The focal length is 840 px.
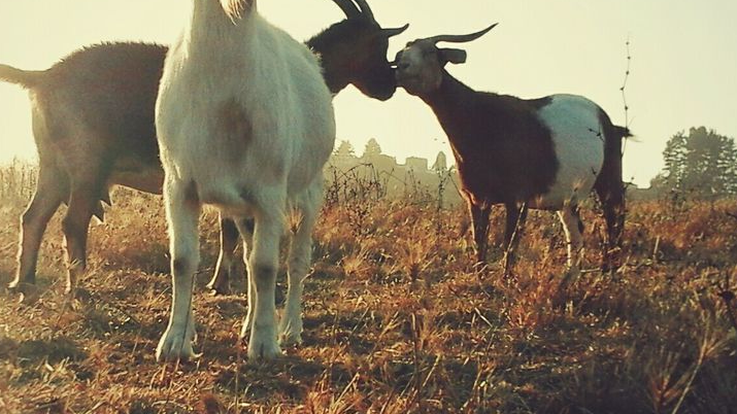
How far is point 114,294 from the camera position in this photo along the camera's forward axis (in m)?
6.08

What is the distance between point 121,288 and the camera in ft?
20.4

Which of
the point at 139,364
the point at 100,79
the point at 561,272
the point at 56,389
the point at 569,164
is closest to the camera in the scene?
the point at 56,389

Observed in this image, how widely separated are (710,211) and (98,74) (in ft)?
23.1

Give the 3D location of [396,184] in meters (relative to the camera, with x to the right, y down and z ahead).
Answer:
(0.42, -0.35, 13.05)

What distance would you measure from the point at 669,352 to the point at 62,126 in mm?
4714

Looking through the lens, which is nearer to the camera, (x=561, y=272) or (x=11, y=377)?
(x=11, y=377)

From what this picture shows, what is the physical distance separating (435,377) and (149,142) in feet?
12.0

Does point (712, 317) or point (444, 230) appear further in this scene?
point (444, 230)

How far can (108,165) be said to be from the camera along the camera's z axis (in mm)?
6421

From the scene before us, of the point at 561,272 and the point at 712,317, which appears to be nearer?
the point at 712,317

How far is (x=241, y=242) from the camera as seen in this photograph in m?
7.43

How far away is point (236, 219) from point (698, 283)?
2.85 metres

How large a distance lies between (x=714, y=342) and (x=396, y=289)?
2.64 metres

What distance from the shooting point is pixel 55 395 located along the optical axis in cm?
345

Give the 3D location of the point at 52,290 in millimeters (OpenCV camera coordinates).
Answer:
(-2283, 606, 5958)

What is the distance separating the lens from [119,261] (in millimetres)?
7133

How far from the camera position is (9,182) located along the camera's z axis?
475 inches

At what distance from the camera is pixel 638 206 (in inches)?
486

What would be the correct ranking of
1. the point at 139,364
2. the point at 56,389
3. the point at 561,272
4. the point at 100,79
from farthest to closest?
1. the point at 100,79
2. the point at 561,272
3. the point at 139,364
4. the point at 56,389

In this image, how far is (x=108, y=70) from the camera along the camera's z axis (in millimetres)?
6579

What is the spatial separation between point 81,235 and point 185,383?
2.82 meters

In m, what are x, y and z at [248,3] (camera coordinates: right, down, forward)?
(-0.60, -1.02, 4.14)
